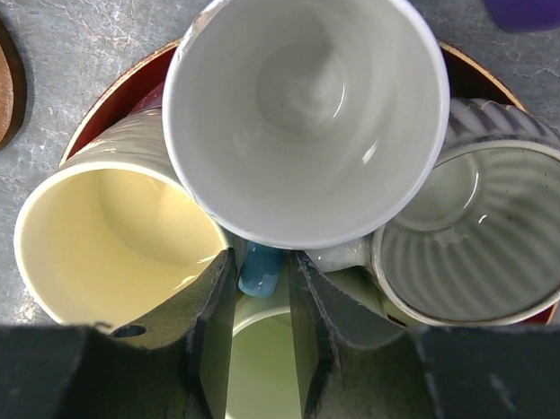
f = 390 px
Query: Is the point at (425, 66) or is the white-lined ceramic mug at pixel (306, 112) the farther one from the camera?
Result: the white-lined ceramic mug at pixel (306, 112)
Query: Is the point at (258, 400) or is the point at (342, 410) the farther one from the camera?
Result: the point at (258, 400)
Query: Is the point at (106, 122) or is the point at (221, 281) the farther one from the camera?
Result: the point at (106, 122)
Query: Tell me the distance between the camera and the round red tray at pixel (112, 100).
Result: 194 millimeters
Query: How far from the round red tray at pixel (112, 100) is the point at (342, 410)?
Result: 185 millimeters
